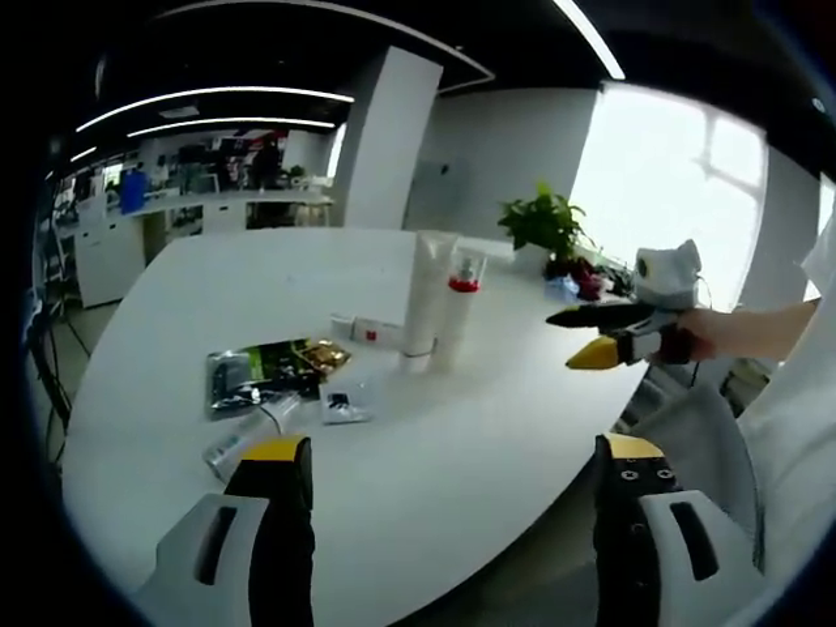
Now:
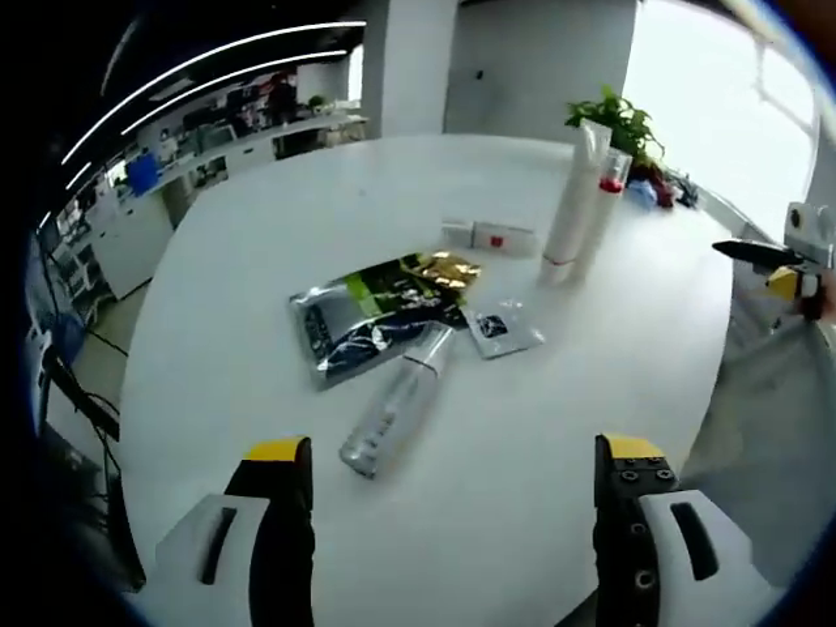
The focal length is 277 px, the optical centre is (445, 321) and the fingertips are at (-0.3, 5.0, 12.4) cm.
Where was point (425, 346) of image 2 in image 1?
[276, 404]
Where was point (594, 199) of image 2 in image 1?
[444, 299]
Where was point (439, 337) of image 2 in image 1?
[292, 402]
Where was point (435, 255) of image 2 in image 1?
[320, 342]
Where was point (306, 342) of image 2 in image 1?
[210, 388]
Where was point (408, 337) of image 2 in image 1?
[275, 399]
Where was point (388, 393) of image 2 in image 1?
[241, 427]
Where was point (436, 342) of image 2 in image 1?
[289, 406]
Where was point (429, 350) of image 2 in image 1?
[282, 410]
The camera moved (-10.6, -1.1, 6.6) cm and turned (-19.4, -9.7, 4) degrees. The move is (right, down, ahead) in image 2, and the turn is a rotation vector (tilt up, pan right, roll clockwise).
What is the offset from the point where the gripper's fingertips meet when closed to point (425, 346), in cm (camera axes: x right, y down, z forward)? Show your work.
Match in image 1: (276, 404)
Lens distortion: too large to triangulate
Estimated depth ≈ 19.9 cm
Right of the camera = (x - centre x) * depth / focal length = (425 - 445) * 19.9 / 277 = -1.4 cm
Down from the camera = (y - centre y) * depth / focal length = (346 - 321) * 19.9 / 277 = 1.8 cm
Offset = (right, down, depth) - fingertips = (-1.4, 1.8, 19.9) - (-0.3, 5.0, 12.4) = (-1.1, -3.2, 7.5) cm
Between the fingers? no
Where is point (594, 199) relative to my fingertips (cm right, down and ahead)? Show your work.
Match in image 1: (444, 299)
Lens distortion: too large to triangulate
Estimated depth ≈ 23.3 cm
Right of the camera ≈ 15.3 cm
Down from the camera ≈ -12.6 cm
Offset = (right, down, depth) - fingertips = (15.3, -12.6, 23.3) - (-0.3, 5.0, 12.4) = (15.6, -17.6, 10.9) cm
Between the fingers? no
